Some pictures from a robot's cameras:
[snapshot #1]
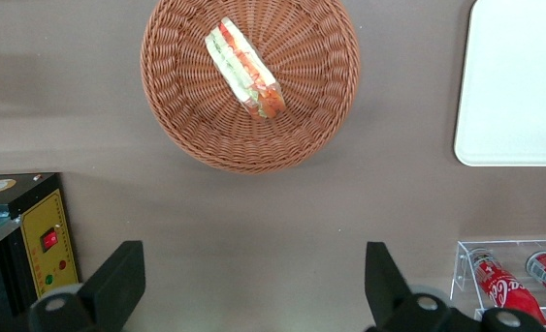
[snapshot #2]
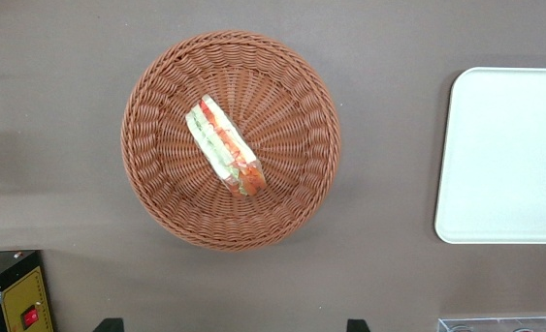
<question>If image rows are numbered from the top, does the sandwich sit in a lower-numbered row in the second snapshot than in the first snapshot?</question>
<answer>No.</answer>
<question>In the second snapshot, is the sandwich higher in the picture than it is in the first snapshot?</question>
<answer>No.</answer>
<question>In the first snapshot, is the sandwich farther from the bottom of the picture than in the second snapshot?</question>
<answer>Yes.</answer>
